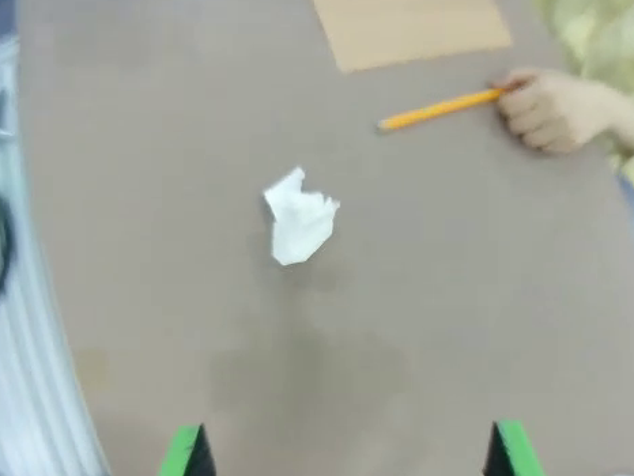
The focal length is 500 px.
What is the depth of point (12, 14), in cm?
122.7
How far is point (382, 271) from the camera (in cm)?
44.9
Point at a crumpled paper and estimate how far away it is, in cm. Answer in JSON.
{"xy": [299, 215], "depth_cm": 42.9}
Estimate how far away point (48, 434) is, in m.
0.513
